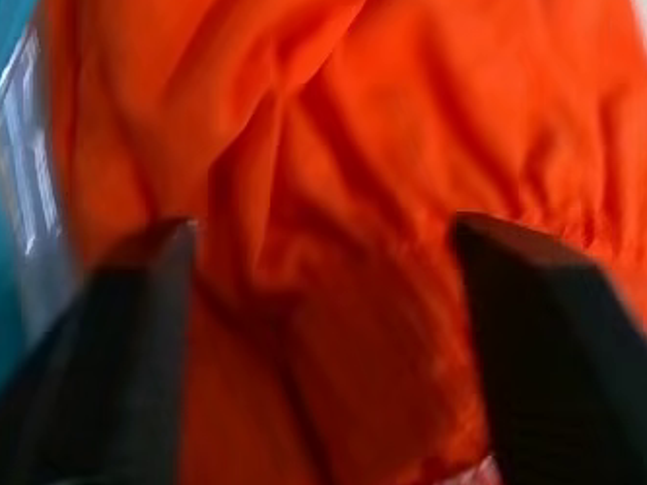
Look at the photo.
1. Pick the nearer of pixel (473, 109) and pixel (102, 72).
Pixel (102, 72)
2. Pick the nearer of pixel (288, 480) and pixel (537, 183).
Pixel (288, 480)
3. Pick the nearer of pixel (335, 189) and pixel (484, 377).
Pixel (484, 377)
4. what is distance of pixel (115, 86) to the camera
10.2 cm
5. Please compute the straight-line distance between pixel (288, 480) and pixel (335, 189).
4.3 cm
